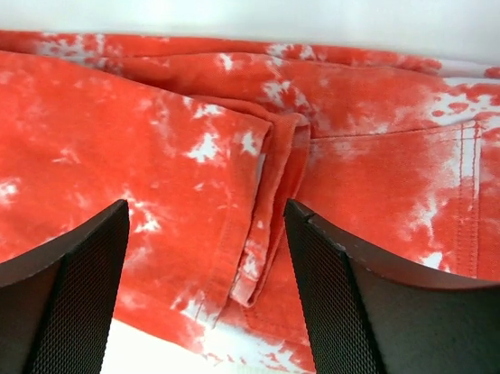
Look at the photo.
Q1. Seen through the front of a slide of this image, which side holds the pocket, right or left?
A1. right

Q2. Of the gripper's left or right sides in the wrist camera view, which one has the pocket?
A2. right

